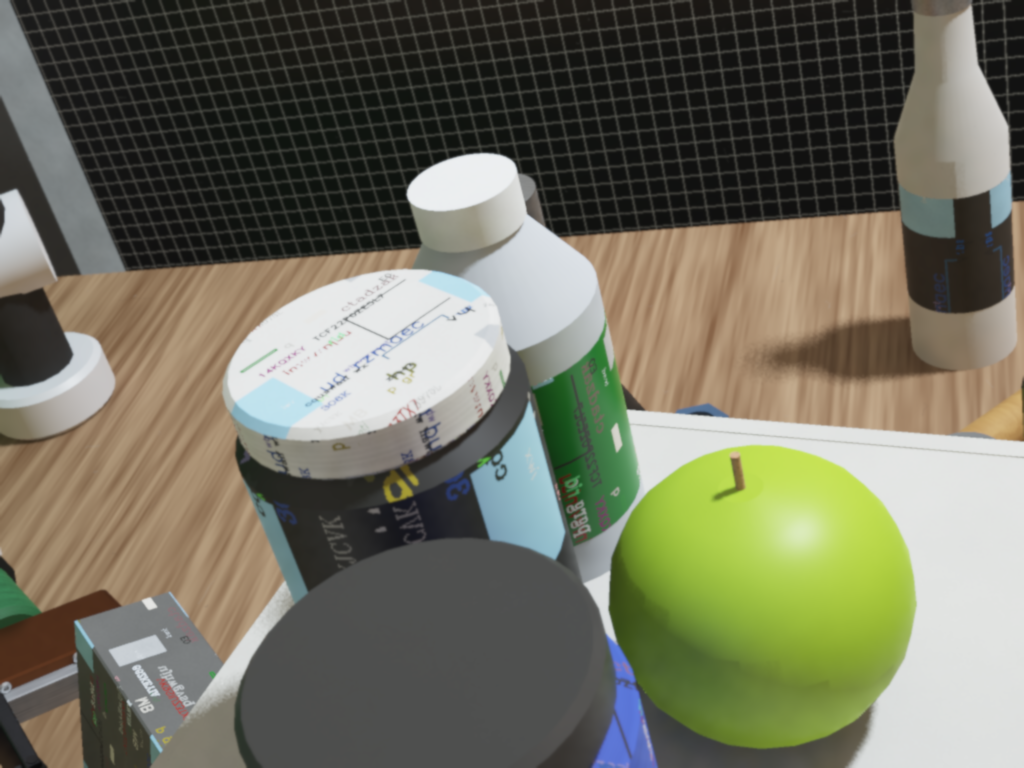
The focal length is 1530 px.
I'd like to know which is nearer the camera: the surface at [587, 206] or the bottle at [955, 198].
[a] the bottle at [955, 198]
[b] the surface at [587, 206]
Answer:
a
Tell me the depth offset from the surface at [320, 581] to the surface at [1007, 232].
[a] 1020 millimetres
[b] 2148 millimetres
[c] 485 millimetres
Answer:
c
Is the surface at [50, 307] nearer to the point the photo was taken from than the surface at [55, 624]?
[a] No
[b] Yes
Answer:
a
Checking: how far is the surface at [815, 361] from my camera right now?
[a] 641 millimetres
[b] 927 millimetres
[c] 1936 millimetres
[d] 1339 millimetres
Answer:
b
